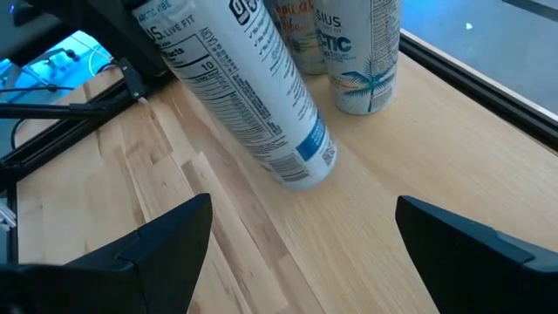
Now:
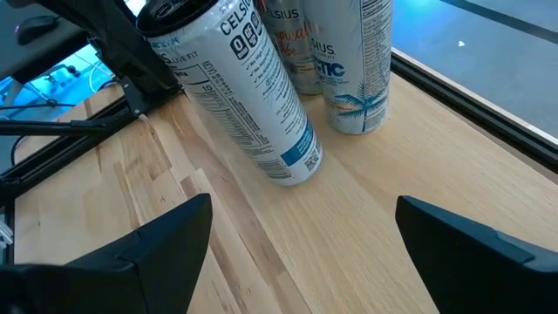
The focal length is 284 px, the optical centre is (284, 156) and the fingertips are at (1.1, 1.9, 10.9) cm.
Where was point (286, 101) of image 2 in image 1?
[295, 81]
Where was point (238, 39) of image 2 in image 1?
[237, 0]
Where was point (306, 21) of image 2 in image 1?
out of view
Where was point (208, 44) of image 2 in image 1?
[205, 4]
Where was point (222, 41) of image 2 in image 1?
[220, 1]
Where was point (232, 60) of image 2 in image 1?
[233, 26]
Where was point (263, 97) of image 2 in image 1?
[271, 73]
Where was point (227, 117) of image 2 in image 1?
[233, 103]
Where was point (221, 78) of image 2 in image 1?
[222, 49]
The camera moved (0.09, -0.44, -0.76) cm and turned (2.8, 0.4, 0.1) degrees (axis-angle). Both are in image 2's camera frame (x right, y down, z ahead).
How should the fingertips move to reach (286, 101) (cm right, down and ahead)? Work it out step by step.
In image 1: (295, 81)
Lens distortion: small
With the camera's turn undone = (295, 81) rotated by (-2.8, -0.4, -0.1) degrees = (293, 96)
Parallax in x = 293 − 286 = 7 px, too small to triangulate
Depth ≈ 17.9 cm
Right of the camera = (x − centre x) × depth ÷ focal length = (286 − 284) × 17.9 ÷ 284 = 0.1 cm
Down from the camera = (y − centre y) × depth ÷ focal length = (101 − 156) × 17.9 ÷ 284 = -3.5 cm
Offset = (right, down, depth) − fingertips = (0.1, -3.5, 17.9) − (1.1, 1.9, 10.9) = (-1.0, -5.4, 7.0) cm
Between the fingers? no
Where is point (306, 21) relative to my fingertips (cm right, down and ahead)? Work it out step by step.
In image 1: out of view, so can't triangulate
Depth ≈ 18.6 cm
Right of the camera = (x − centre x) × depth ÷ focal length = (306 − 284) × 18.6 ÷ 284 = 1.4 cm
Down from the camera = (y − centre y) × depth ÷ focal length = (21 − 156) × 18.6 ÷ 284 = -8.8 cm
Offset = (right, down, depth) − fingertips = (1.4, -8.8, 18.6) − (1.1, 1.9, 10.9) = (0.3, -10.7, 7.7) cm
Between the fingers? no
